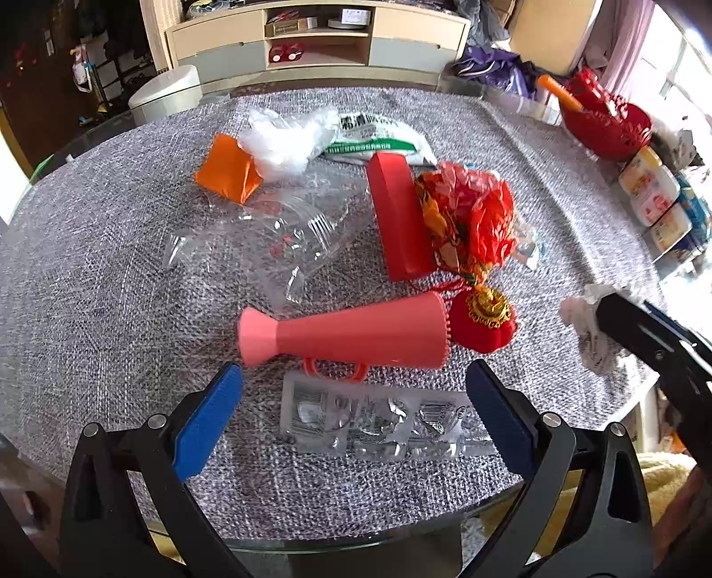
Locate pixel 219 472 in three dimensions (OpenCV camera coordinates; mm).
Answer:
(-68, 92, 100)

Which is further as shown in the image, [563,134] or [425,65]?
[425,65]

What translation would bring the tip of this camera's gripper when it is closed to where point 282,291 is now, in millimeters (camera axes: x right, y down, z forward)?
(-41, -32, 18)

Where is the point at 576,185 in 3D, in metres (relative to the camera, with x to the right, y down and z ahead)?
(0.271, -0.126, 0.242)

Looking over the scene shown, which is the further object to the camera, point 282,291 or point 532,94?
point 532,94

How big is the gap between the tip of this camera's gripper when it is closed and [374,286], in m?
0.04

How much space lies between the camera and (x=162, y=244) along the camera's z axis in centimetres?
15.5

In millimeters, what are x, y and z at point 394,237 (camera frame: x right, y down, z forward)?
(20, -26, 146)

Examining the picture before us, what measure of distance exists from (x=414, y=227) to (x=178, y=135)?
10.49 inches

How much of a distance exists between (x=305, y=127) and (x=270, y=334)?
0.399ft

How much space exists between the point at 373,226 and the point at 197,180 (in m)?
0.13

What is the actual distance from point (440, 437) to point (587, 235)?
0.799 ft

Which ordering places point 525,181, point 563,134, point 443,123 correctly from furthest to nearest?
point 563,134 → point 443,123 → point 525,181

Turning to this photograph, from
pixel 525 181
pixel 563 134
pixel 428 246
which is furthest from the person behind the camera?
pixel 563 134

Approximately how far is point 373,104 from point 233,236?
0.712ft

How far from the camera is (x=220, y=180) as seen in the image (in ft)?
0.50

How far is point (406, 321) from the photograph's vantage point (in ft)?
0.37

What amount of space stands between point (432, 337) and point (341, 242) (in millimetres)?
85

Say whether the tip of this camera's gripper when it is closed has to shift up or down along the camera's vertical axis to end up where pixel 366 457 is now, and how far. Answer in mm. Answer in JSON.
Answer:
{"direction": "down", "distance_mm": 47}

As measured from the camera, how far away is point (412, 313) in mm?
113

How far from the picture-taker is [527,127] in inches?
11.43

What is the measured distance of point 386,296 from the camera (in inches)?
6.03

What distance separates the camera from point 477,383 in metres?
0.10

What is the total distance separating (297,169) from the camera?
0.16 m

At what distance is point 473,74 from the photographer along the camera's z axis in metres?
1.01

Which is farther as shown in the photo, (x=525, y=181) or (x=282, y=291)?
(x=525, y=181)

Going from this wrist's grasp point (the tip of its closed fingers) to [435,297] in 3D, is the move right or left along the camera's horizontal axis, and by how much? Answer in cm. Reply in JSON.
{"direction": "right", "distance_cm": 3.5}
